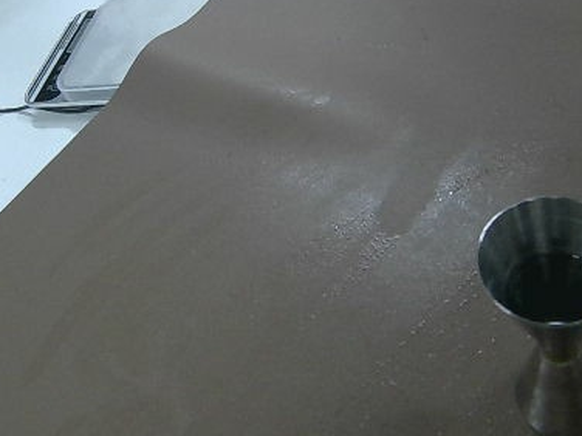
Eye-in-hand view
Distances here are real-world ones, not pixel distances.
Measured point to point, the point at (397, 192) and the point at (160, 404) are 174mm apart.
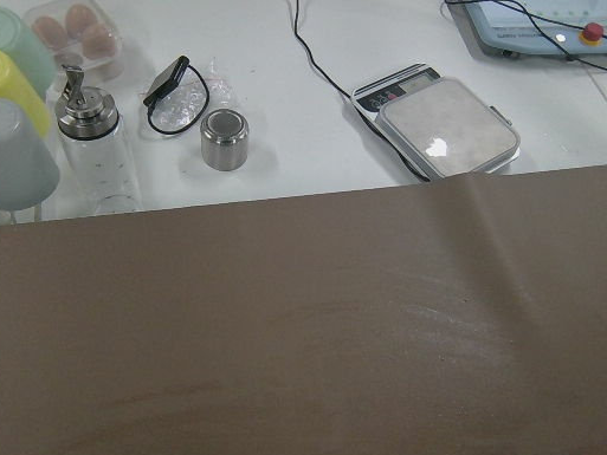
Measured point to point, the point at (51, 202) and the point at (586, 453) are 560mm apart.
